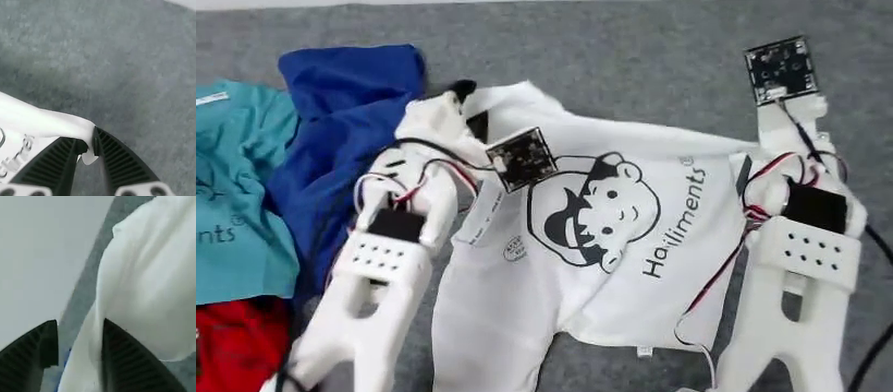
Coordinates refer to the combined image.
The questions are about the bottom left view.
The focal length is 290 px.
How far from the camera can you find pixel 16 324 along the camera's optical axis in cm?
40.3

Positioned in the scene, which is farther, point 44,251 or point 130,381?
point 44,251

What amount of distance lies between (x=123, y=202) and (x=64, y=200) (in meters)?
0.08

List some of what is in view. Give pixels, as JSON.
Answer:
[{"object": "white shirt", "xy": [170, 292]}]

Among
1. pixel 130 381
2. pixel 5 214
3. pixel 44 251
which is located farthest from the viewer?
pixel 44 251

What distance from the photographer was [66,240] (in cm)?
39.2

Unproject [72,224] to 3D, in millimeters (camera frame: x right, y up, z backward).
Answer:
(-34, 94, -387)

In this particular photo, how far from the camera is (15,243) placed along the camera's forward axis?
362mm

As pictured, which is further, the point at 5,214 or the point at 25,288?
the point at 25,288

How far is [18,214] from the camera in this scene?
0.35 m

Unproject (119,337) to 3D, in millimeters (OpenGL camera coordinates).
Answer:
(9, -17, -119)

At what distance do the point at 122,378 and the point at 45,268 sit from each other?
0.32 metres

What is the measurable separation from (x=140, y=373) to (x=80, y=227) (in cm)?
32.2

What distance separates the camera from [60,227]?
381mm

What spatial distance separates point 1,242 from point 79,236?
0.350ft

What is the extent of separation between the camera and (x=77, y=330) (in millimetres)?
400

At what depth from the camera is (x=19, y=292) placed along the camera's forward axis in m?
0.39

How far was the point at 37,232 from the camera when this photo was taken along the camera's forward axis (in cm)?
37.0
